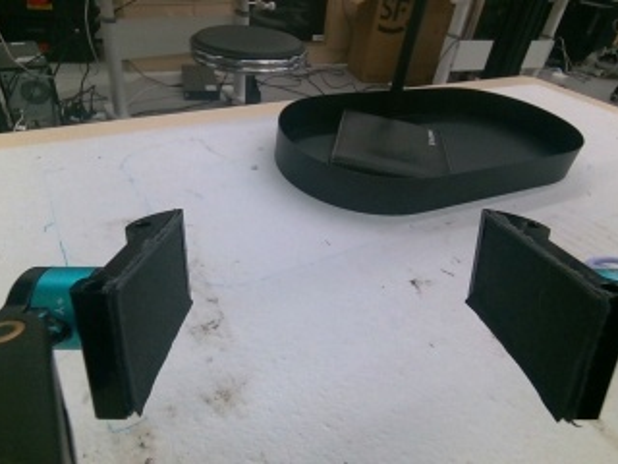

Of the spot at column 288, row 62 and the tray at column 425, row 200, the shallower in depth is the tray at column 425, row 200.
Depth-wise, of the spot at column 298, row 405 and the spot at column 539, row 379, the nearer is the spot at column 539, row 379.
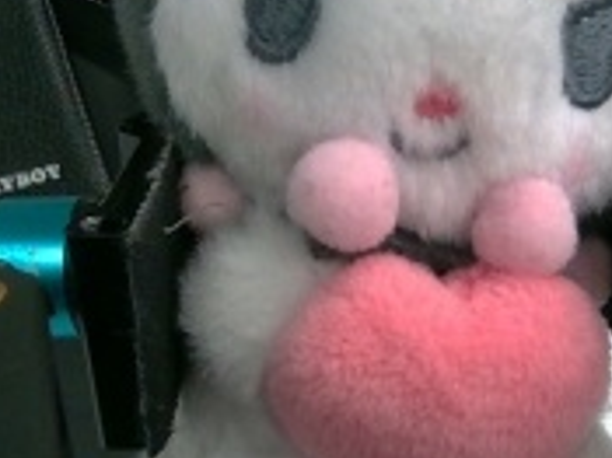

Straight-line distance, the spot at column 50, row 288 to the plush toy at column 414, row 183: 4.3cm.
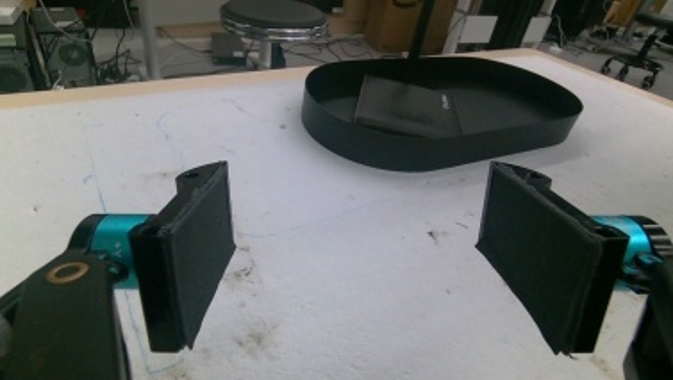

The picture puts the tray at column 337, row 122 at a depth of 28.8cm.
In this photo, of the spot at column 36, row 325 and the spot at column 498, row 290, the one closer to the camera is the spot at column 36, row 325.
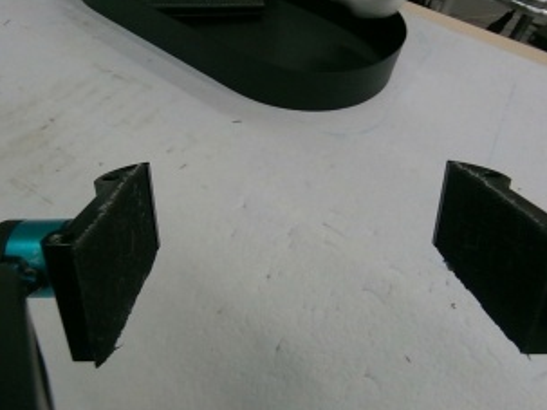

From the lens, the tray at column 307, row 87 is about 24.7cm away.
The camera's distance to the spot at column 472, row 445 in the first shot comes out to 17.2cm.
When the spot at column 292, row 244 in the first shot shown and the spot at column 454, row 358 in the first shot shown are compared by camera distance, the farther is the spot at column 292, row 244 in the first shot shown.
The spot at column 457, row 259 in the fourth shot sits 10.3cm from the camera.
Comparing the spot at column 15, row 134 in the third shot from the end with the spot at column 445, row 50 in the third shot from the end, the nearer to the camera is the spot at column 445, row 50 in the third shot from the end.
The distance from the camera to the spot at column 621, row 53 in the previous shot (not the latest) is 315.8cm.
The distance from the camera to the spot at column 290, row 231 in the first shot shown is 27.1cm.
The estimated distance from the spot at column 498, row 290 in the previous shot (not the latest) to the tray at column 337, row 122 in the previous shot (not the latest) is 15.5cm.
